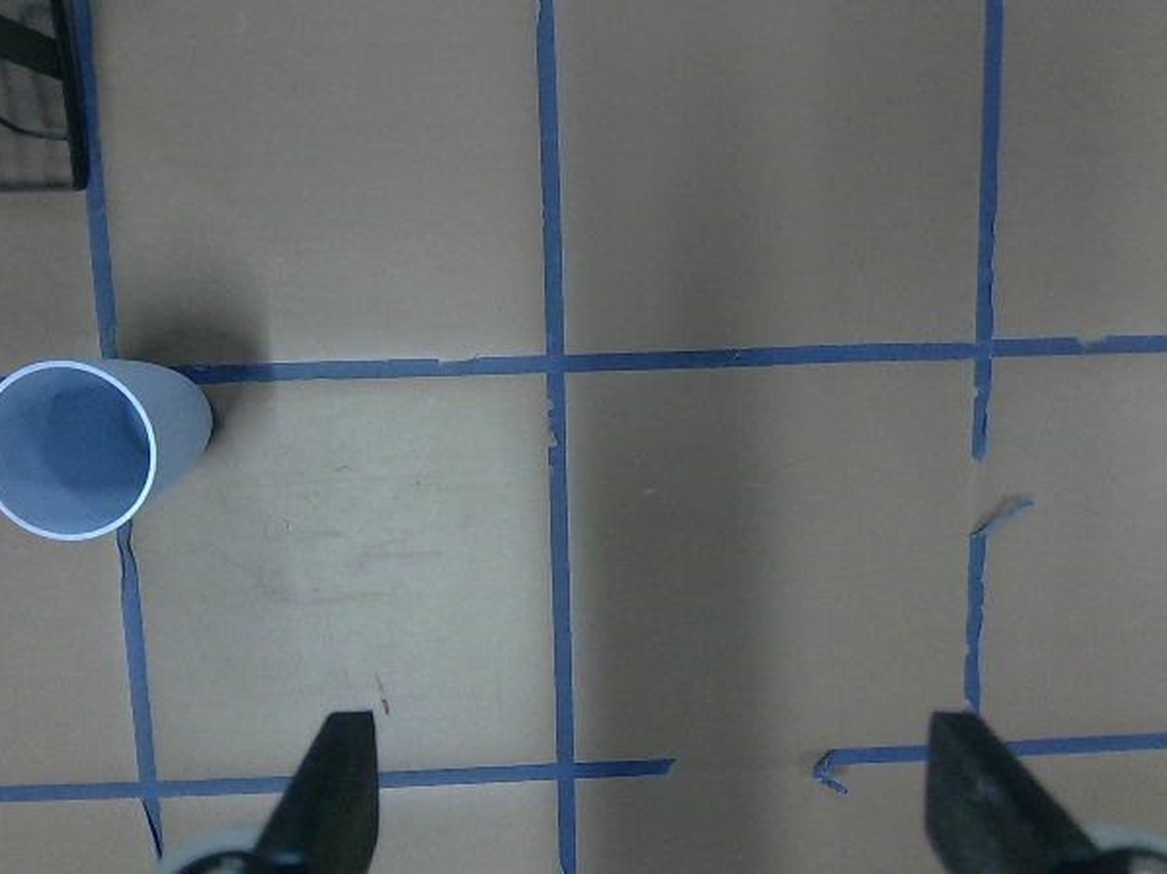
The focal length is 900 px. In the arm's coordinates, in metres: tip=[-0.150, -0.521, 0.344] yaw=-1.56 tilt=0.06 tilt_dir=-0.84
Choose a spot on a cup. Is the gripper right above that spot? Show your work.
Cup: at (82, 439)
Spot straight below the gripper: (572, 468)
Offset right in the image ~ -0.253 m
Offset up in the image ~ 0.025 m
Image right, in the arm's axes = (cos(yaw), sin(yaw)) = (cos(-1.56), sin(-1.56)) = (0.011, -1.000)
Image up, in the arm's axes = (-sin(yaw), cos(yaw)) = (1.000, 0.011)
Move = offset right * image right + offset up * image up = -0.253 * (0.011, -1.000) + 0.025 * (1.000, 0.011) = (0.022, 0.253) m
Goal = tip + move = (-0.150, -0.521) + (0.022, 0.253) = (-0.128, -0.268) m
Distance to move = sqrt(0.022**2 + 0.253**2) = 0.254 m
Lined up (within 0.02 m)? 0.254 >= 0.02, so no
